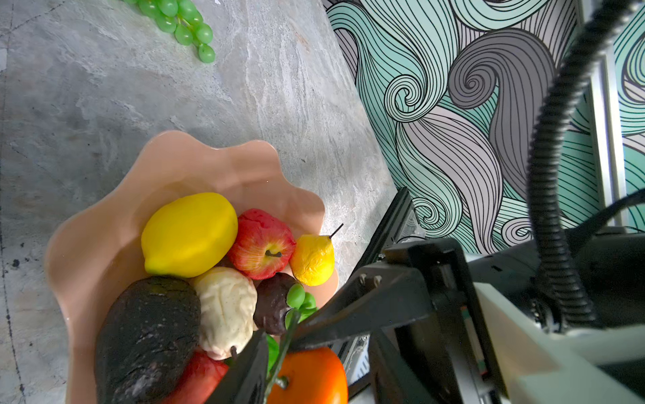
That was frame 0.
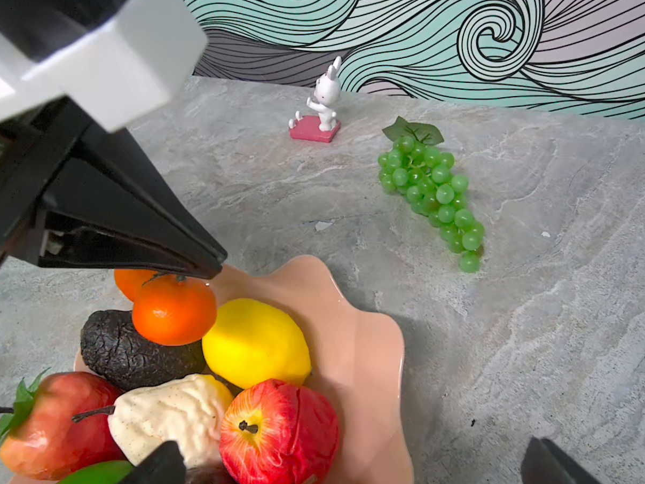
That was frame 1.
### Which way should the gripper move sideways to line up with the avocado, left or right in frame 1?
left

